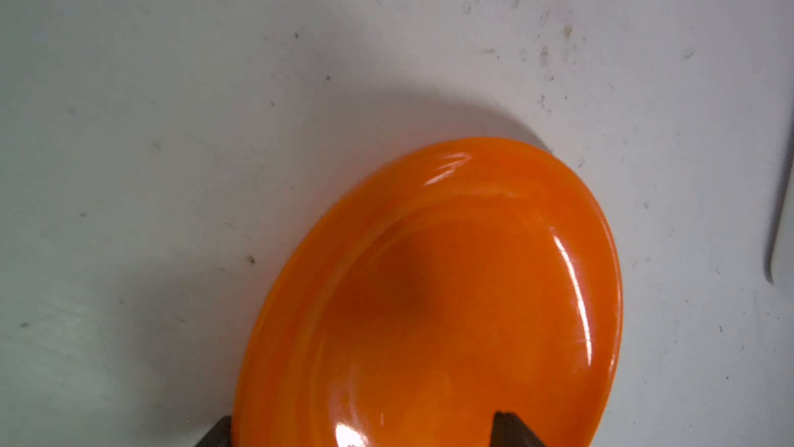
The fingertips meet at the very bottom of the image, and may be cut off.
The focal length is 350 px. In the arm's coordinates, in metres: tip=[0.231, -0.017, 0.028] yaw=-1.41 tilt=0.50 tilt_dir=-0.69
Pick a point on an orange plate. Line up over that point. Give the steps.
Orange plate: at (442, 311)
Spot straight below the gripper: (349, 407)
Error right in the image ≈ 0.033 m
Error up in the image ≈ 0.024 m
Image right, in the arm's axes = (cos(yaw), sin(yaw)) = (cos(-1.41), sin(-1.41)) = (0.160, -0.987)
Image up, in the arm's axes = (-sin(yaw), cos(yaw)) = (0.987, 0.160)
Move = error right × image right + error up × image up = 0.033 × (0.160, -0.987) + 0.024 × (0.987, 0.160) = (0.029, -0.029) m
Target = tip + move = (0.231, -0.017) + (0.029, -0.029) = (0.260, -0.046) m
Distance to move = √(0.029² + (-0.029)²) = 0.041 m
Lined up before the move (within 0.02 m)? 0.041 ≥ 0.02, so no
